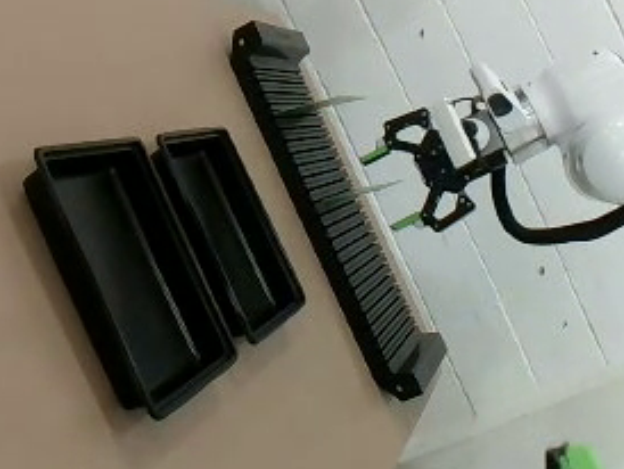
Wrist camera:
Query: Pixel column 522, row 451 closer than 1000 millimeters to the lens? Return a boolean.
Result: False
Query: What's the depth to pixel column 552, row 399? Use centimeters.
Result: Around 208.5 centimeters.
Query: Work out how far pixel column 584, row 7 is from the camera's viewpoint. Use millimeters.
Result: Roughly 1934 millimeters.
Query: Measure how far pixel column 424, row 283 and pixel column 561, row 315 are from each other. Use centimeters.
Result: ~37.0 centimeters
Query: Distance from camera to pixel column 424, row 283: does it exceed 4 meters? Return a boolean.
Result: False
